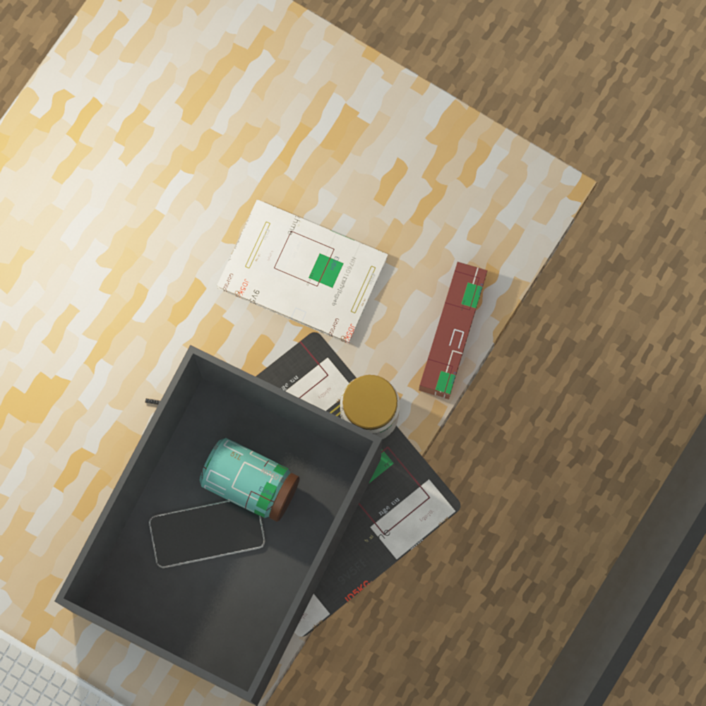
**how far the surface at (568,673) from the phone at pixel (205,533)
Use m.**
0.6 metres

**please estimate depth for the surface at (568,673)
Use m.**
3.0 metres

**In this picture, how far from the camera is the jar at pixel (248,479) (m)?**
2.7 metres

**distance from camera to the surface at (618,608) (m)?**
2.8 metres

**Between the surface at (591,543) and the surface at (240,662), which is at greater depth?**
The surface at (591,543)

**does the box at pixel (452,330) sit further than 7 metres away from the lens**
No

